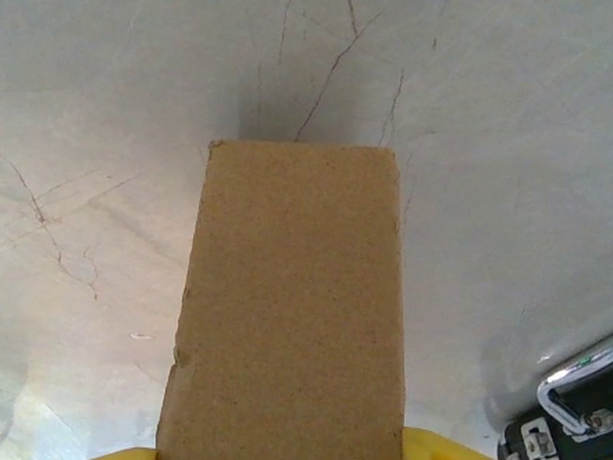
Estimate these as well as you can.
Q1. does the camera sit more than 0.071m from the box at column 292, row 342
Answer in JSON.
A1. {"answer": true}

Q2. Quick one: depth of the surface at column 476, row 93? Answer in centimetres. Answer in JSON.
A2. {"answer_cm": 13.5}

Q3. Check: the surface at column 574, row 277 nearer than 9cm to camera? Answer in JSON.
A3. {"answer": false}

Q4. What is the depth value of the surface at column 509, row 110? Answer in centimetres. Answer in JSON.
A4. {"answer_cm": 14.0}

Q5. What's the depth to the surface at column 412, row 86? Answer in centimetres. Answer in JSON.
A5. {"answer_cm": 13.0}

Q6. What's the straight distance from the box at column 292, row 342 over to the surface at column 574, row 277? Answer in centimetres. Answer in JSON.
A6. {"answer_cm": 17.0}

